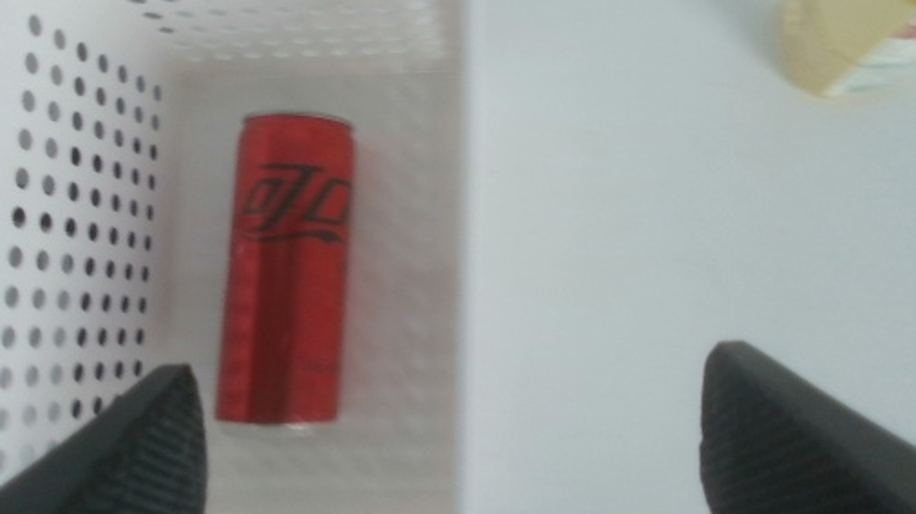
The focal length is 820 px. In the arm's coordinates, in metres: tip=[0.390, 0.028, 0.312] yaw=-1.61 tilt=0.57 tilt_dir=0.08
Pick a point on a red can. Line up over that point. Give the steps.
Red can: pixel (279, 370)
Where the gripper would land: (500, 385)
Error right in the picture ≈ -0.089 m
Error up in the picture ≈ 0.010 m
Picture right, in the arm's axes = (cos(yaw), sin(yaw)) = (cos(-1.61), sin(-1.61)) = (-0.039, -0.999)
Picture up, in the arm's axes = (-sin(yaw), cos(yaw)) = (0.999, -0.039)
Move = error right × picture right + error up × picture up = -0.089 × (-0.039, -0.999) + 0.010 × (0.999, -0.039) = (0.013, 0.089) m
Goal = tip + move = (0.390, 0.028) + (0.013, 0.089) = (0.403, 0.117) m
Distance to move = √(0.013² + 0.089²) = 0.090 m
Already lined up (within 0.02 m)? 0.090 ≥ 0.02, so no
